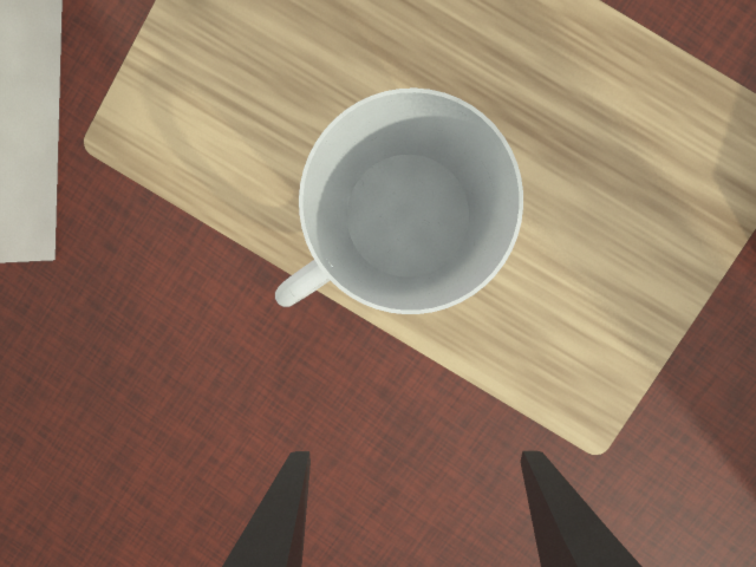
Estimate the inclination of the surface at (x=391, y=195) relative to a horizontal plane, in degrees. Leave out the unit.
0
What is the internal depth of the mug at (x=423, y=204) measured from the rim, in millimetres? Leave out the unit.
98
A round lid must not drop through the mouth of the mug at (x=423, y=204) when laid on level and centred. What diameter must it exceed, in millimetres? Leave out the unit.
82
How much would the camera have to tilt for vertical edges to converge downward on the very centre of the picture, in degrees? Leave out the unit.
5
